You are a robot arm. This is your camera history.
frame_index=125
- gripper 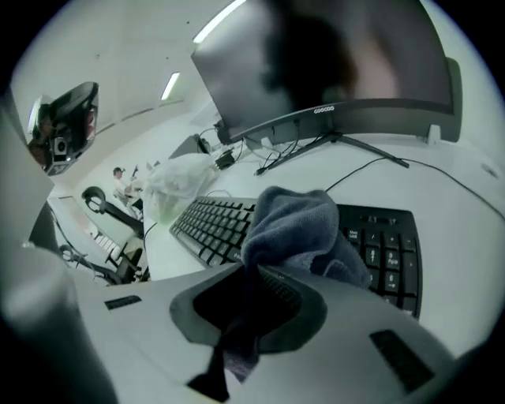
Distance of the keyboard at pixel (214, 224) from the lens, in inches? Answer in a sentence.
Measured from the camera, the keyboard at pixel (214, 224) is 8 in away.
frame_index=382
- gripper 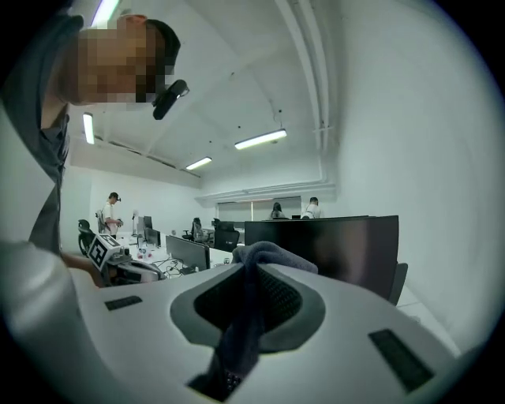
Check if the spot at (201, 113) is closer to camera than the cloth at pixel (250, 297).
No.
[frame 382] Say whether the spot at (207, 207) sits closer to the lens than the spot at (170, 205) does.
No.
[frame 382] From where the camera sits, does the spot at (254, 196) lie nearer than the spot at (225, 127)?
No.
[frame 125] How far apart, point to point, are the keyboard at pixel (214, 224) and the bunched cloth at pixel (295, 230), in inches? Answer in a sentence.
The distance separating the keyboard at pixel (214, 224) and the bunched cloth at pixel (295, 230) is roughly 6 in.
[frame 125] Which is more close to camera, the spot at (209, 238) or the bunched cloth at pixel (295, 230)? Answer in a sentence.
Comparing the spot at (209, 238) and the bunched cloth at pixel (295, 230), the smaller distance from the camera belongs to the bunched cloth at pixel (295, 230).
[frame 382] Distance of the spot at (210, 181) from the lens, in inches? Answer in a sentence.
The spot at (210, 181) sits 185 in from the camera.
